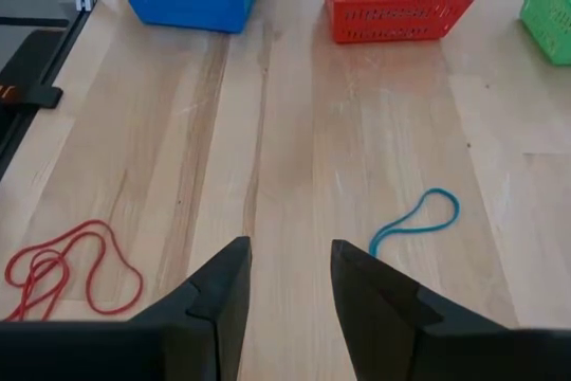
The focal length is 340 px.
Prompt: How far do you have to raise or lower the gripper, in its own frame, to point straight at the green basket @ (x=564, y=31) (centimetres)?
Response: The gripper should go 8.6 centimetres up.

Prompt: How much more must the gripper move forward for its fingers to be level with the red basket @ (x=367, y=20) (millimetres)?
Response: 300 millimetres from the fingertips.

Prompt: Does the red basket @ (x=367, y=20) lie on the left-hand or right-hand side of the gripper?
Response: Going by the photo, right.

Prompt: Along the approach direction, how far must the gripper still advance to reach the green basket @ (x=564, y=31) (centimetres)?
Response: Around 27.4 centimetres forward.

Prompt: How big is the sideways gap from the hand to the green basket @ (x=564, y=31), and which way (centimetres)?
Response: It comes to 28.7 centimetres to the right.

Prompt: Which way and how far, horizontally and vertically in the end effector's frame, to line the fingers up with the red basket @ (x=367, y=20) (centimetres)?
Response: It's 10.0 centimetres to the right and 9.8 centimetres up in the gripper's frame.

